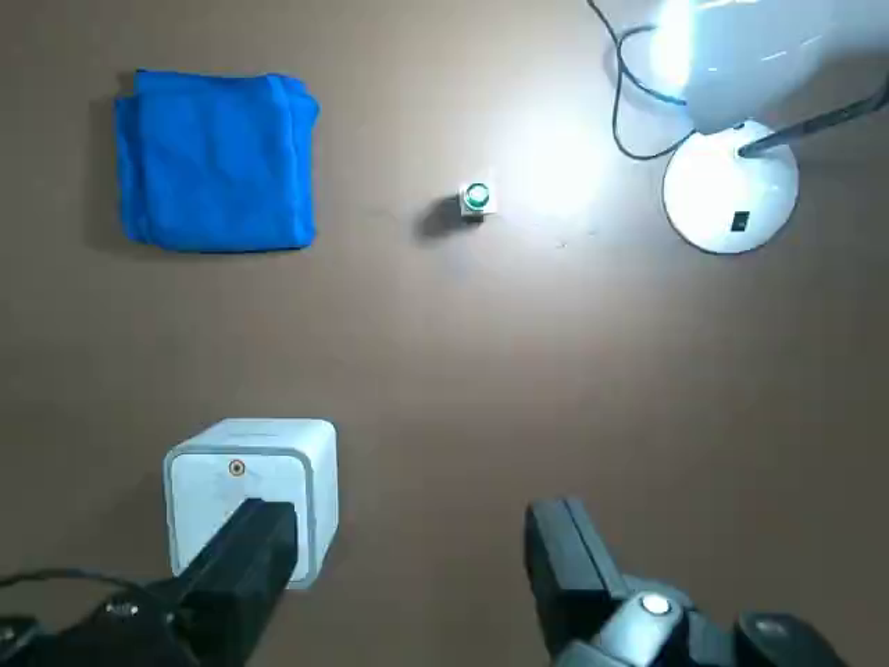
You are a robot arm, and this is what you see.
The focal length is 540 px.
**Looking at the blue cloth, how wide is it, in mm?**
207mm

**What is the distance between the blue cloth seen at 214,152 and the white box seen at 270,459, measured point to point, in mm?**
325mm

